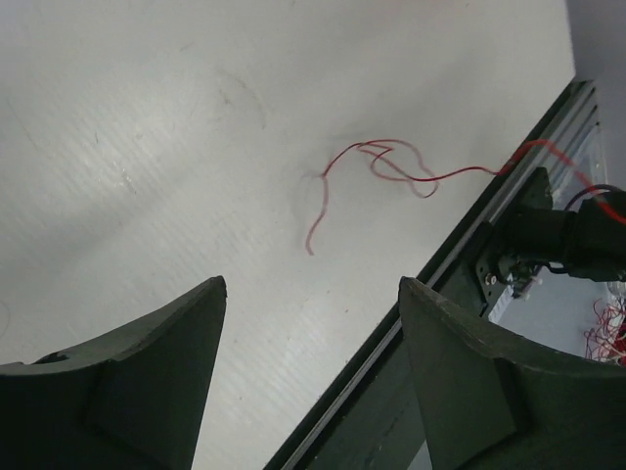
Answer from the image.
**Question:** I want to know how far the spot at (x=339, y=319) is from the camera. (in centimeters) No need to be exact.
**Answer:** 32 centimeters

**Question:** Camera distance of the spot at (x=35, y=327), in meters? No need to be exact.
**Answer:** 0.19 meters

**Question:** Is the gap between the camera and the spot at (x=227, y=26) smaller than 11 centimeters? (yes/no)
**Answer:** no

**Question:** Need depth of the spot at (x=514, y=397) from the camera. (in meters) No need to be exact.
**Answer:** 0.06 meters

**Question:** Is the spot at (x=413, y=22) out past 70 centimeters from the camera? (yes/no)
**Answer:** no

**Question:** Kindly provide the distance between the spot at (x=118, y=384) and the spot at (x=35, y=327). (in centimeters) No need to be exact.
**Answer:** 16 centimeters

